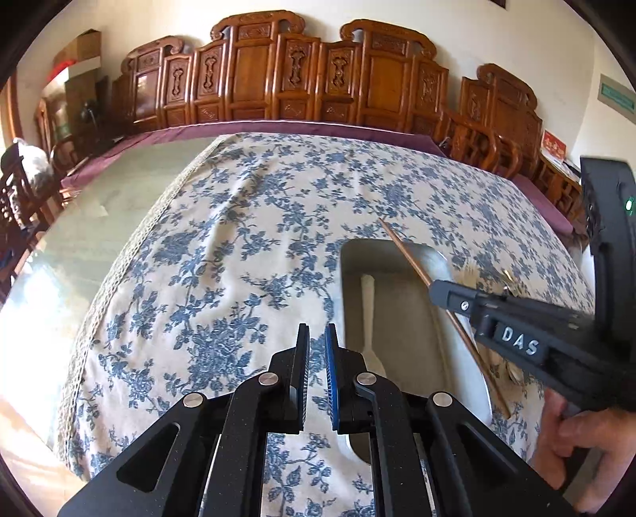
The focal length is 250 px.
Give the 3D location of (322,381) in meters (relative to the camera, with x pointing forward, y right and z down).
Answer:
(0.203, 0.005, 0.099)

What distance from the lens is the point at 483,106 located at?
36.80 inches

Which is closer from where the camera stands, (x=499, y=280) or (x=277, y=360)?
(x=277, y=360)

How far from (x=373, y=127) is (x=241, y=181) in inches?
40.20

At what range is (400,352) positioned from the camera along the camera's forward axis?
0.226 m

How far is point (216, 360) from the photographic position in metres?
0.206

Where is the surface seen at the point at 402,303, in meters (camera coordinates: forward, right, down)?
(0.264, 0.096, 0.037)

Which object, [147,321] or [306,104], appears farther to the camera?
[306,104]

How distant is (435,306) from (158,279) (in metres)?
0.337

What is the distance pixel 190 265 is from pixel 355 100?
119.9 centimetres

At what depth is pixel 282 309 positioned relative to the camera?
250 mm

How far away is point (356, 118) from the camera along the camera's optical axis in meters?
1.083

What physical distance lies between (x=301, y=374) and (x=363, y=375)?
22mm

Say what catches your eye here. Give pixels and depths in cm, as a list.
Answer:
- pale spoon (368, 314): 24.7 cm

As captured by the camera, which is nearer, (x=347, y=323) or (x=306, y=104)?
(x=347, y=323)

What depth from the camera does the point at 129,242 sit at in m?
0.294

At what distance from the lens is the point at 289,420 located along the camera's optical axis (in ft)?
0.215

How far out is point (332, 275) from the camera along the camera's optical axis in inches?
11.21
